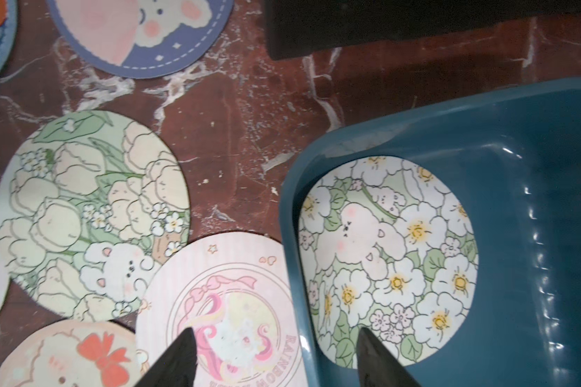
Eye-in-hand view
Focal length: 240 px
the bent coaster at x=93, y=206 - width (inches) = 6.6
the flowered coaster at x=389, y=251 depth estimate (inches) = 8.2
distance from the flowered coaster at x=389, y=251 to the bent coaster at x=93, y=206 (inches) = 10.8
